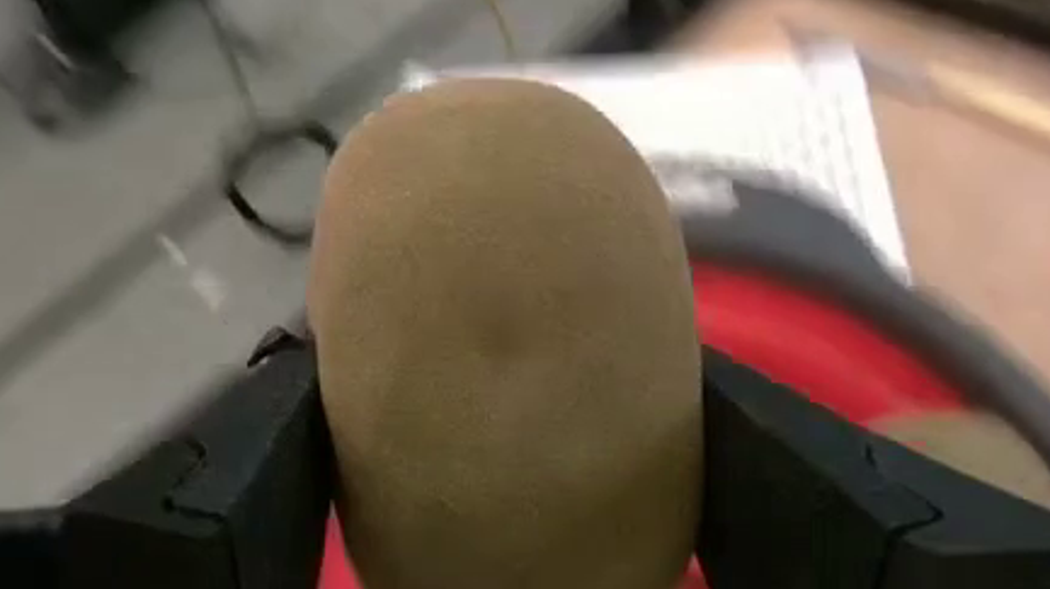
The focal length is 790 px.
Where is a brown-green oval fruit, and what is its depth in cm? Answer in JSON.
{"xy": [510, 340], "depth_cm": 8.3}
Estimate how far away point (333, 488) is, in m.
0.089
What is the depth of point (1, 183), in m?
2.152
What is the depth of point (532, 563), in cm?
8.3
